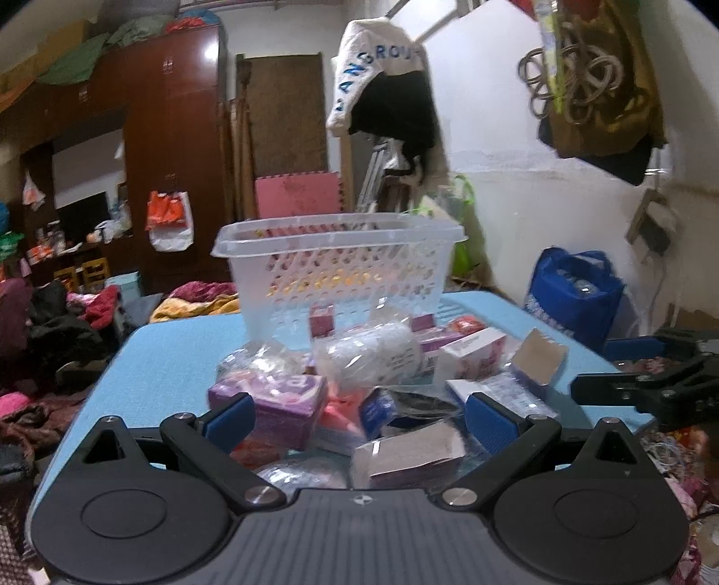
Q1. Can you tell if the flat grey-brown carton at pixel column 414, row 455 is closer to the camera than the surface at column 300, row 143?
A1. yes

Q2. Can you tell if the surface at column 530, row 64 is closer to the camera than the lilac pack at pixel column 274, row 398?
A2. no

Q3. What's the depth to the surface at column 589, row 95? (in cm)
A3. roughly 36.2 cm

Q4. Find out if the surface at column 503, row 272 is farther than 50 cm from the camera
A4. yes

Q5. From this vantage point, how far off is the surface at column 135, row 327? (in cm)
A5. roughly 108.8 cm

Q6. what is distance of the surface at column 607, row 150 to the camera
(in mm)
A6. roughly 404 mm

